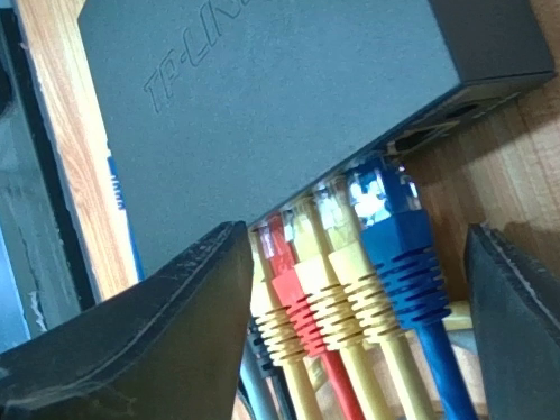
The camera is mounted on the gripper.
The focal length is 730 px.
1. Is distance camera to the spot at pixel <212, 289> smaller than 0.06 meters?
no
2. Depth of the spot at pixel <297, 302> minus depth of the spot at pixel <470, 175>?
about 0.027 meters
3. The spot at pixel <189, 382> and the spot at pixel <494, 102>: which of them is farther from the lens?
the spot at pixel <494, 102>
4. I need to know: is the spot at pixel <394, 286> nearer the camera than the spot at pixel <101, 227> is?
yes
